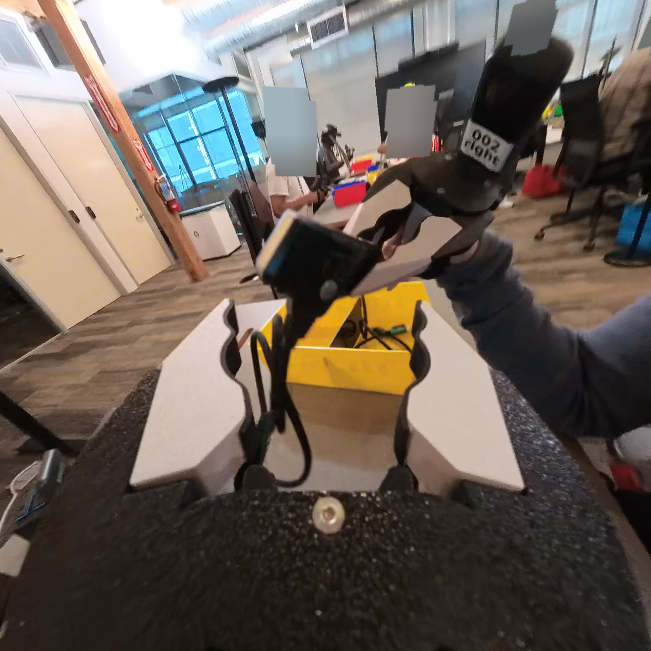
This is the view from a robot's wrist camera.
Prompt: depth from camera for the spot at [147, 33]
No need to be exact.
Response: It's about 343 centimeters away.

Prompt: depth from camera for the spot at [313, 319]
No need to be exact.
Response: It's about 19 centimeters away.

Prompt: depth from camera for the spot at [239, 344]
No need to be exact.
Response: It's about 69 centimeters away.

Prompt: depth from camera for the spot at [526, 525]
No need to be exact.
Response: It's about 5 centimeters away.

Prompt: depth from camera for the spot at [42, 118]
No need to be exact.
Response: It's about 328 centimeters away.

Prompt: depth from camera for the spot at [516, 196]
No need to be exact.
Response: It's about 353 centimeters away.

